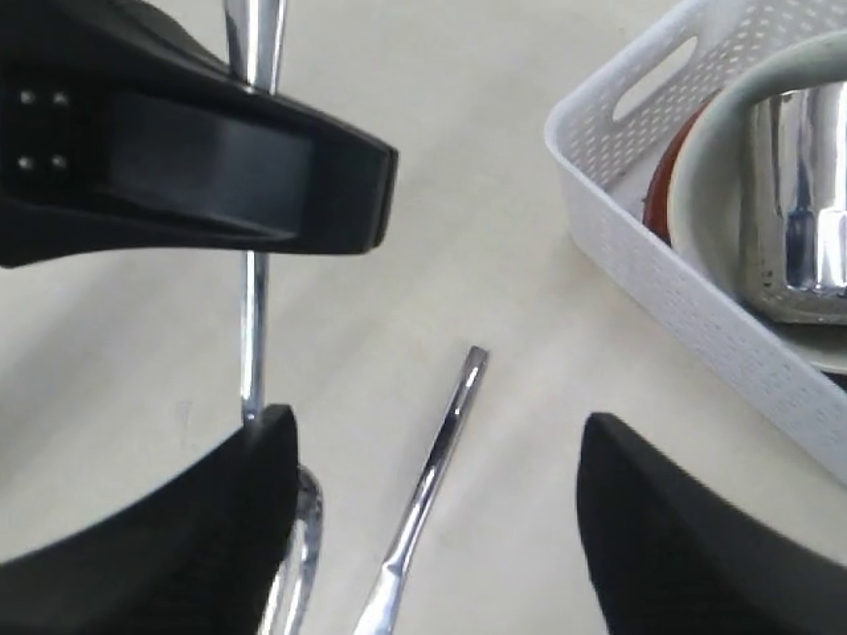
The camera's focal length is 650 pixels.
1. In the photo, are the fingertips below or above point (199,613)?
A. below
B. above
B
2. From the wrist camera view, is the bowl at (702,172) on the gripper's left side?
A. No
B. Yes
A
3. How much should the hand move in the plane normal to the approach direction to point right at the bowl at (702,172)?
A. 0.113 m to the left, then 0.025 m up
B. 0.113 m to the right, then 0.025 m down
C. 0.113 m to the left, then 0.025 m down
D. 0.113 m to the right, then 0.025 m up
D
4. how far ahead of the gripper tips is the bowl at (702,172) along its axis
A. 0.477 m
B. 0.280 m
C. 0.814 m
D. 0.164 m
D
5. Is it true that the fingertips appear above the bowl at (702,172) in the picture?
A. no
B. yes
A
